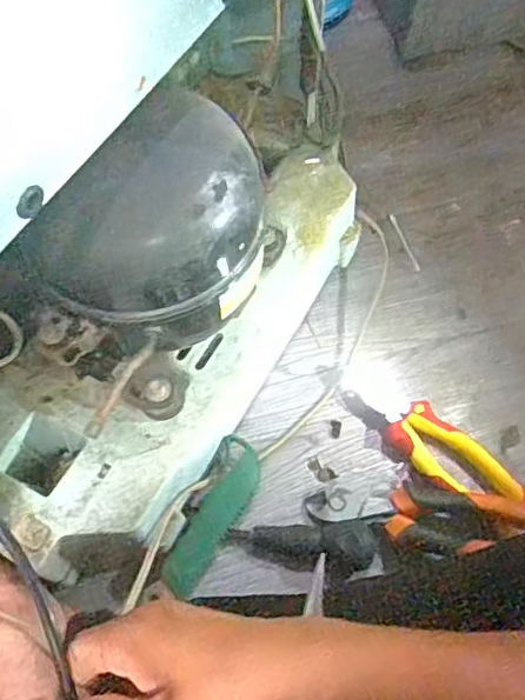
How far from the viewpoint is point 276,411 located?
0.609m

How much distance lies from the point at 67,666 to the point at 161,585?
0.170m

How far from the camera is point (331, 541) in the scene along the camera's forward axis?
0.549 metres

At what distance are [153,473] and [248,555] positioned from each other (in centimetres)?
11.1

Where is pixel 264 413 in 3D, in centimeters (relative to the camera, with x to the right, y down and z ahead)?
(0.2, 5.6, 60.7)

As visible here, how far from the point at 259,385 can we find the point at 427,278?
0.666 ft

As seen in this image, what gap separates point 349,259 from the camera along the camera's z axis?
663 millimetres

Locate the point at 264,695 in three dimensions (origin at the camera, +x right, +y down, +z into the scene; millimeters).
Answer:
(1, 159, 322)

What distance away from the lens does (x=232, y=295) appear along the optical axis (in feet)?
1.570

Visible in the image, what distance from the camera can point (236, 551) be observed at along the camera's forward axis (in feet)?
1.793

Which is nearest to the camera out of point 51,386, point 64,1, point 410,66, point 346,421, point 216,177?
point 216,177

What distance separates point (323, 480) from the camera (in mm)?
579

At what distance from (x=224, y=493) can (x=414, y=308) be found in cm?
25.7

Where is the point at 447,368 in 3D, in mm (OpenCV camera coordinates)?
(170, 17, 630)

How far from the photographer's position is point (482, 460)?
57.2 centimetres

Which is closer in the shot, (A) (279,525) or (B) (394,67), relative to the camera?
(A) (279,525)

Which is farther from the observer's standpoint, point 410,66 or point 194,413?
point 410,66

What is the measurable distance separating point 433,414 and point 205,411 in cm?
19.6

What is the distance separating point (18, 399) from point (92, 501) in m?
0.107

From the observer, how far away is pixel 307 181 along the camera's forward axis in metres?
0.615

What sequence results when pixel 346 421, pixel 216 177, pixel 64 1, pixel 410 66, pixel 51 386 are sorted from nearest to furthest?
pixel 216 177 → pixel 64 1 → pixel 51 386 → pixel 346 421 → pixel 410 66

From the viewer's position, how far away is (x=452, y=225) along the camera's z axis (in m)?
0.706

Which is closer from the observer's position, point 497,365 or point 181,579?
point 181,579
